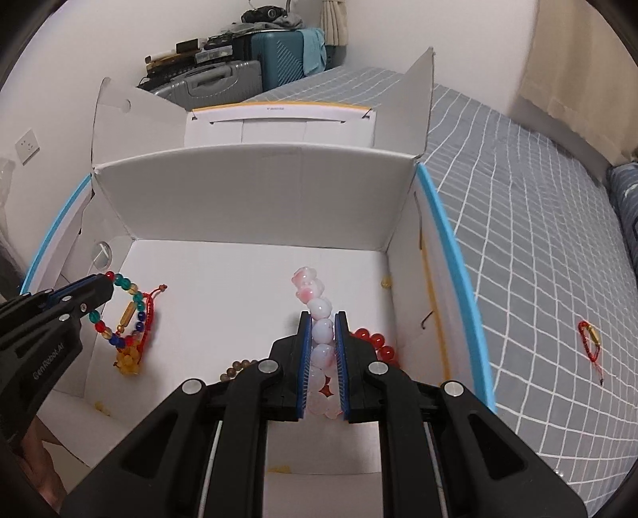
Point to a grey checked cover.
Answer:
(538,239)

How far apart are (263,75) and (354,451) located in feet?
3.475

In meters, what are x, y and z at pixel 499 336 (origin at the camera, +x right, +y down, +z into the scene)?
(0.186, 0.082, 0.207)

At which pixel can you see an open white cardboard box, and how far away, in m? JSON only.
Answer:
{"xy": [259, 191], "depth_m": 0.205}

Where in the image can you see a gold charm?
[126, 314]

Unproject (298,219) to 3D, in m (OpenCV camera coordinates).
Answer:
(-0.026, -0.038, 0.231)

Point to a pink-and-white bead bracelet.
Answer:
(315, 291)

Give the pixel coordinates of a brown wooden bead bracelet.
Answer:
[239,367]

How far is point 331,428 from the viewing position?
6.29 inches

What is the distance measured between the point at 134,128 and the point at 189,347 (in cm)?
28.9

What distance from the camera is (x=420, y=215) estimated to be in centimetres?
16.8

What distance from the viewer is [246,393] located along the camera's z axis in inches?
2.40

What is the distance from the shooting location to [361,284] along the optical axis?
24.1cm

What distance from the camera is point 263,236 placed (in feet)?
0.822

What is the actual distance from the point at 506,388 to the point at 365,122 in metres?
0.426

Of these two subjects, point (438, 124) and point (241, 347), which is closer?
point (241, 347)

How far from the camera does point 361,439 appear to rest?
155 mm

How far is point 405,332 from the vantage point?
0.611 feet

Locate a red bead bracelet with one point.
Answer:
[379,343]

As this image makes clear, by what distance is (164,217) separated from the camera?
22.7 cm

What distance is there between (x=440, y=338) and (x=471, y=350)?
3.2 cm

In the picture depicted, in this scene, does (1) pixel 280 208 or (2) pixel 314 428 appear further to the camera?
(1) pixel 280 208
